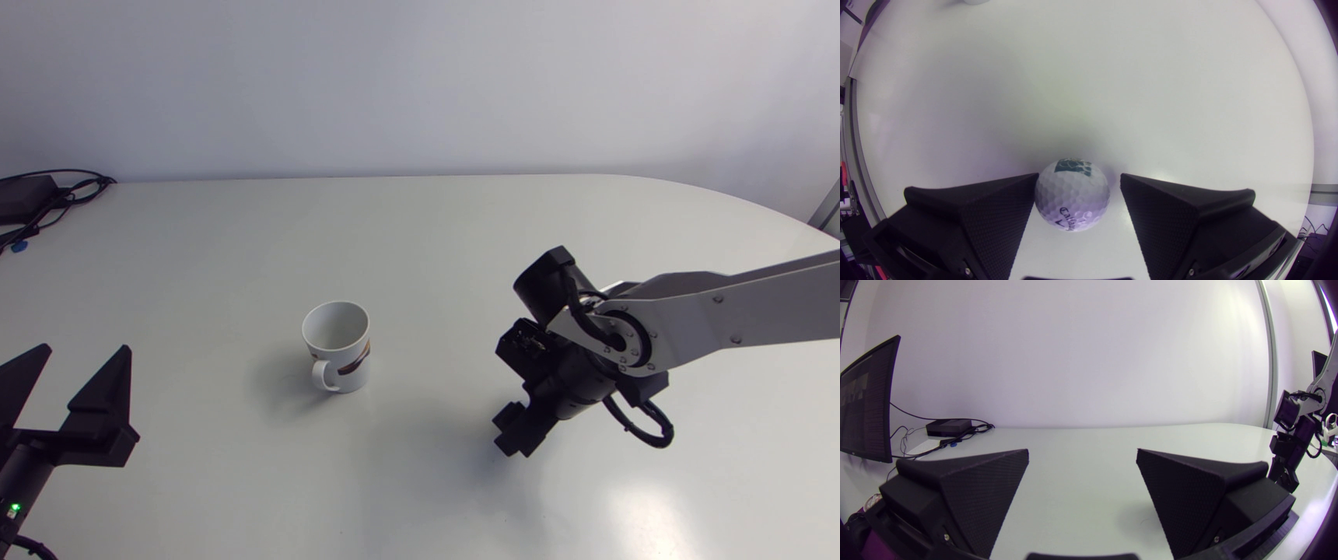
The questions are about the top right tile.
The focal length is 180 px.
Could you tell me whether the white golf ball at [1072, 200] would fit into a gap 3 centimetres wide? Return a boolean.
False
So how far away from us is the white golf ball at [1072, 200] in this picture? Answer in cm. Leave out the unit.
8.9
